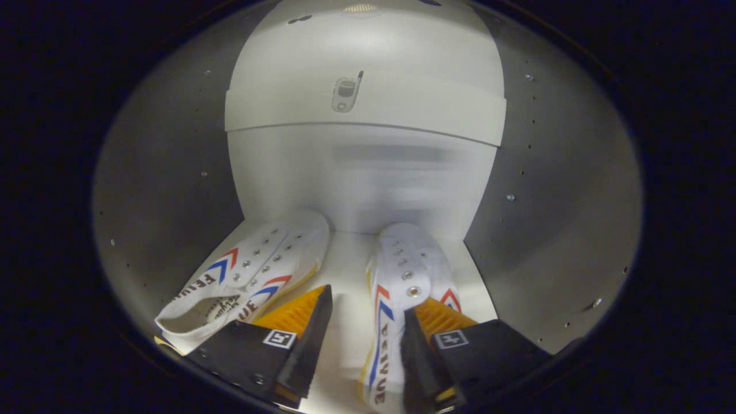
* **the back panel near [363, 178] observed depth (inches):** 8
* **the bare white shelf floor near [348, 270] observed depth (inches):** 8
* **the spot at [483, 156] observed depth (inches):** 7
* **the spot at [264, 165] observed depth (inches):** 8
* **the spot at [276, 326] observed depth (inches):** 3
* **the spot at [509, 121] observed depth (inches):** 5
